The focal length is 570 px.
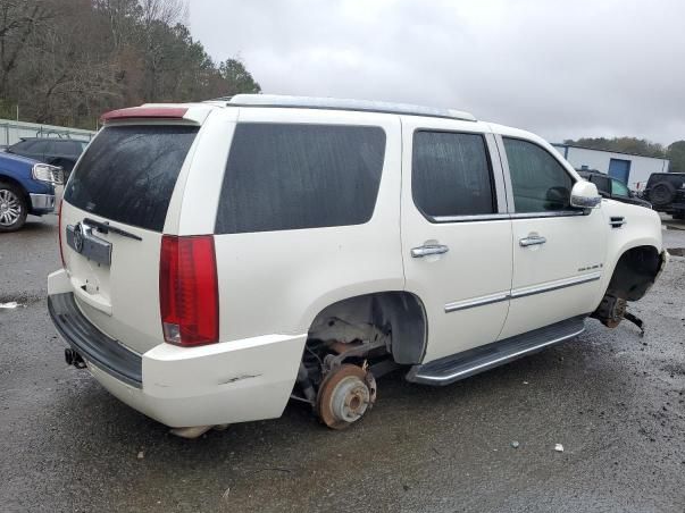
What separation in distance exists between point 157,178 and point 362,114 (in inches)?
45.9

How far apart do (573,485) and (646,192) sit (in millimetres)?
20987

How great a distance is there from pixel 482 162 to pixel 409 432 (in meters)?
1.78

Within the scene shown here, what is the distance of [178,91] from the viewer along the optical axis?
173 feet

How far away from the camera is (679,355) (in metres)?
5.14

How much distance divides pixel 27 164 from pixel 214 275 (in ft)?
26.4

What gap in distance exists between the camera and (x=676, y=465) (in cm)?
327

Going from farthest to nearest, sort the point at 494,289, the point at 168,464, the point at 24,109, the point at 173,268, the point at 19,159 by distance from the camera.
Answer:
the point at 24,109 > the point at 19,159 > the point at 494,289 > the point at 168,464 > the point at 173,268

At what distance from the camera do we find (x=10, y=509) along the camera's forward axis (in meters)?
2.59

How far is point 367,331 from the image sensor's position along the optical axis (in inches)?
138

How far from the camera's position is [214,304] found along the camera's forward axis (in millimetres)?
2513

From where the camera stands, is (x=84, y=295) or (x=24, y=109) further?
(x=24, y=109)

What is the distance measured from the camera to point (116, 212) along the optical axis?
2885mm

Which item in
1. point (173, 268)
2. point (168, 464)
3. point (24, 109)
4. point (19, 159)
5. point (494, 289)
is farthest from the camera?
point (24, 109)

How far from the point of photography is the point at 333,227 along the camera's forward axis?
2.89m

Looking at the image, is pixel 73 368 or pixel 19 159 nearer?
pixel 73 368

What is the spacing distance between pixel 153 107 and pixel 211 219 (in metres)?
0.88

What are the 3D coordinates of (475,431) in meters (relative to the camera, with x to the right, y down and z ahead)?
(0.82, 1.09, 3.52)

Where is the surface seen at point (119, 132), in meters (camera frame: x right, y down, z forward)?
(-1.27, -0.71, 3.28)

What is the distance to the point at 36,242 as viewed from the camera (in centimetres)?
877

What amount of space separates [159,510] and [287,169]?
1710mm

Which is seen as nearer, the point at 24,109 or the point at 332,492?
the point at 332,492

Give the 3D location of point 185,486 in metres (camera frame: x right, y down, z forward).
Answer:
(-0.78, 1.14, 2.83)
